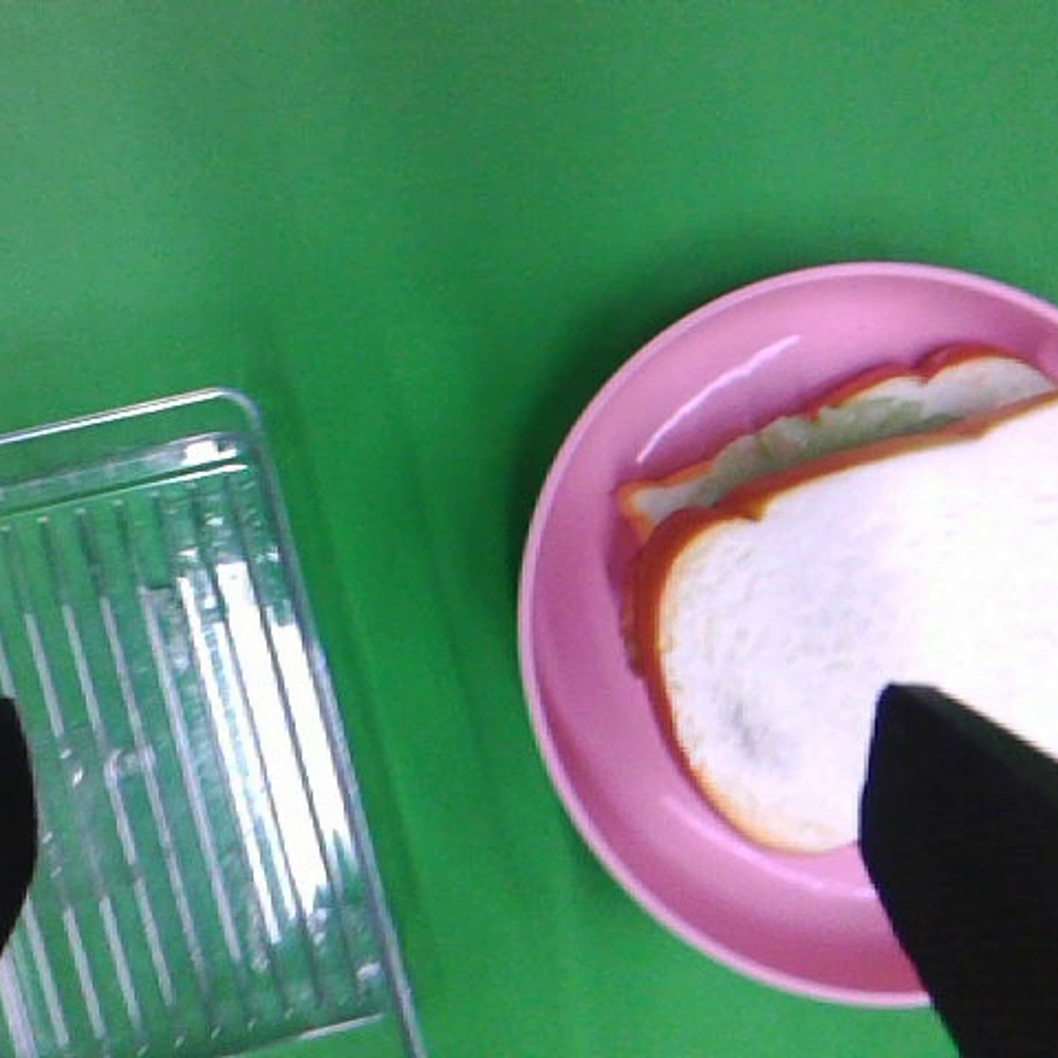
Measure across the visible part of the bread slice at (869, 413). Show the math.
Real size ≈ 12.0 cm
Edges: (621, 505), (1018, 359)
Size in the image = sqrt((1018 - 621)^2 + (505 - 359)^2) = 423 px
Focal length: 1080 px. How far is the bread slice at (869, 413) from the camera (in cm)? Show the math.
Distance from the camera = focal length * real size / size in the image = 1080 * 12.0 / 423 = 30.6 cm
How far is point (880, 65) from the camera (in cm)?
33.7
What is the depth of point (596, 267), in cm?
33.2
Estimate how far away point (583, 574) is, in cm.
32.1
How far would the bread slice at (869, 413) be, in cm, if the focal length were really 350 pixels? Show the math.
Distance from the camera = focal length * real size / size in the image = 350 * 12.0 / 423 = 9.9 cm
